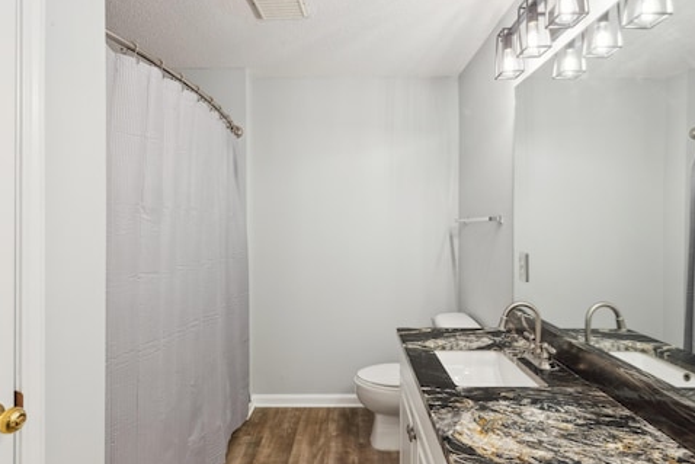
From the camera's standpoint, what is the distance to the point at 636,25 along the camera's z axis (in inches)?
50.9

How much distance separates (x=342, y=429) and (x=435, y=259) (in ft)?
4.35

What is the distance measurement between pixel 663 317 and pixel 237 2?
7.19 feet

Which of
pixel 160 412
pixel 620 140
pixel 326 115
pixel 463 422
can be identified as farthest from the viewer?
pixel 326 115

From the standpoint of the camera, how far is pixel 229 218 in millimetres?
2653

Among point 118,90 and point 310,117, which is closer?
point 118,90

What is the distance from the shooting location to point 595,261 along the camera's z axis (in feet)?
5.00

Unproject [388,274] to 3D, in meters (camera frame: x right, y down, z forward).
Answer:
(0.30, 0.31, 3.27)

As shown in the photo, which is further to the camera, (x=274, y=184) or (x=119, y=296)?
(x=274, y=184)

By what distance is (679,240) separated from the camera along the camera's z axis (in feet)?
3.90

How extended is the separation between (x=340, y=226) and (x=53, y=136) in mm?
2266

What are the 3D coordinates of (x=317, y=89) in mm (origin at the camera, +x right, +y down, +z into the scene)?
(-218, -1038, 3256)

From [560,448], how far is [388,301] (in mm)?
2262

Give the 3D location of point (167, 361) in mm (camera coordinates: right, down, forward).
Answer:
(-737, 530, 1836)

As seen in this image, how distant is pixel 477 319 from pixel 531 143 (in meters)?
1.27

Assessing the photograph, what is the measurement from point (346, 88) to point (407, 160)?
2.27 ft

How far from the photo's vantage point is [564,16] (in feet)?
4.96

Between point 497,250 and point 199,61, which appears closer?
point 497,250

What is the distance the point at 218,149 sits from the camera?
2.46 meters

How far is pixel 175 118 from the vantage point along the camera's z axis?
1.92m

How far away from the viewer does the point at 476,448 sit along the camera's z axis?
103 cm

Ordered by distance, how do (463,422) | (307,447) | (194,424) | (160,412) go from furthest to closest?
(307,447)
(194,424)
(160,412)
(463,422)

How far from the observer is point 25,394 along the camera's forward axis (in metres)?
1.02
